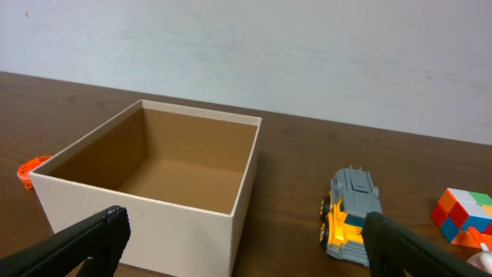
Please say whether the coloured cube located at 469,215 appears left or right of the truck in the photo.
right

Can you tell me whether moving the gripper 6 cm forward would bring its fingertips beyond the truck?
Nope.

